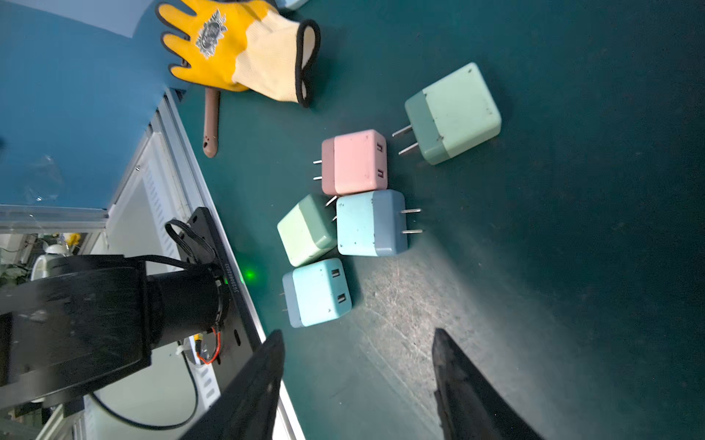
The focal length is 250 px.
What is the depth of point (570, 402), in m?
0.13
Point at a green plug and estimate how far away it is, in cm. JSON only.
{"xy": [454, 114], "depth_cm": 14.8}
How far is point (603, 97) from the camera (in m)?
0.13
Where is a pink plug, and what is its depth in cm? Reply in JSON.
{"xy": [355, 162], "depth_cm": 17.9}
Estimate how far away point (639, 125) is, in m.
0.12
